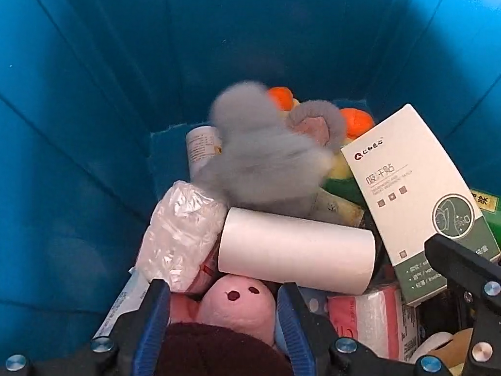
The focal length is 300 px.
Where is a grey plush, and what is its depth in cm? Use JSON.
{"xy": [266, 167], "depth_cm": 18.3}
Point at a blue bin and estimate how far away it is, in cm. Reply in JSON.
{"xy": [29, 147], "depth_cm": 13.9}
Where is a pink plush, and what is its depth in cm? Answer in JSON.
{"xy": [236, 303], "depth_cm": 18.0}
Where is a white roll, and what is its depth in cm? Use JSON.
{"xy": [264, 246], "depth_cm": 18.2}
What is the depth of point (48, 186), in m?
0.153
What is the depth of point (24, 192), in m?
0.131
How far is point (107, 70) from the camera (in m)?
0.253
